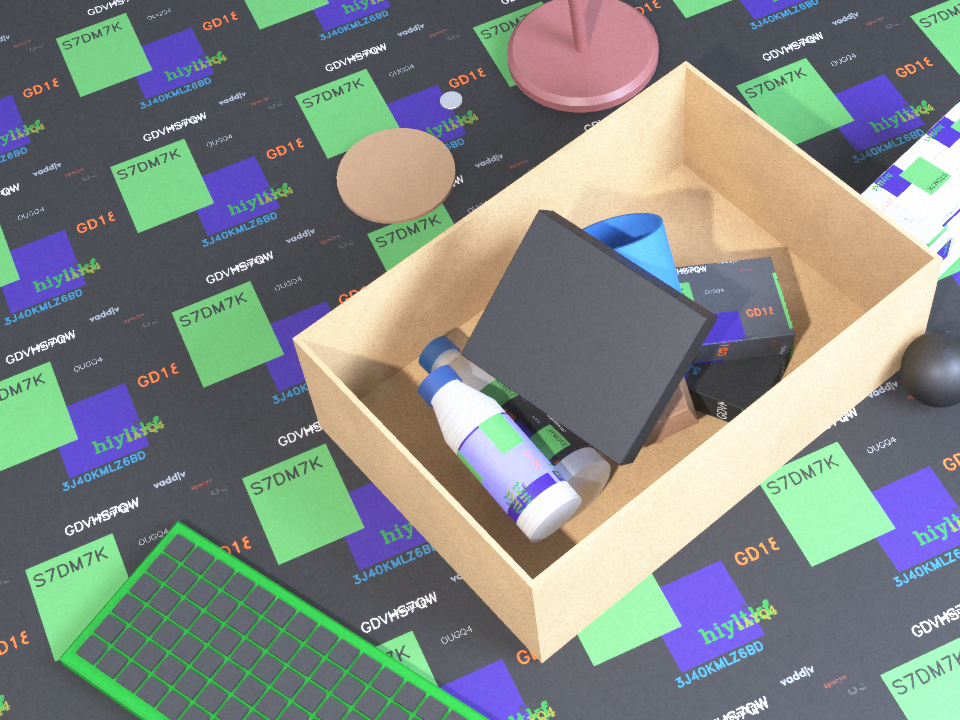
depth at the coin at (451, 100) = 1.46 metres
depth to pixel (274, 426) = 1.30 metres
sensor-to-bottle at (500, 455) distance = 1.15 metres
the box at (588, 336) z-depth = 1.15 metres
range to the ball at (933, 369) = 1.22 metres
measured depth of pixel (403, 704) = 1.15 metres
